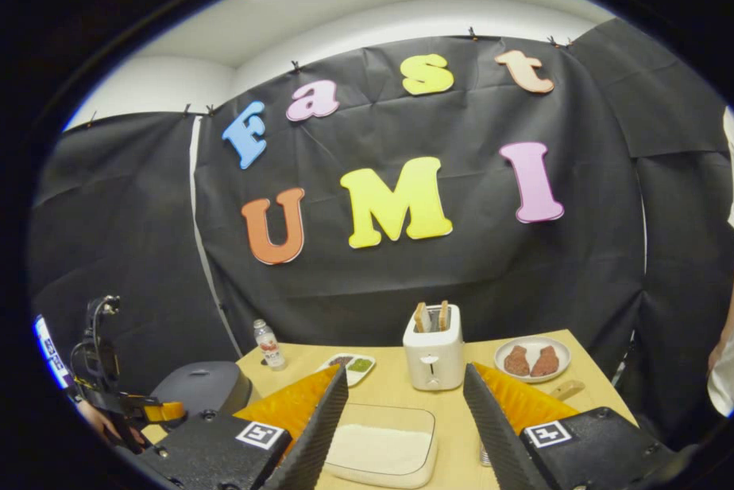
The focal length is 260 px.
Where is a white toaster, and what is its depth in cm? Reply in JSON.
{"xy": [433, 348], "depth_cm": 50.4}
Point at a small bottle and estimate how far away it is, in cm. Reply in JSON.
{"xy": [267, 342], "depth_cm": 66.1}
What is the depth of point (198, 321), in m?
0.815
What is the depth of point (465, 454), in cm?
32.0
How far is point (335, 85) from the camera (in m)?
0.748
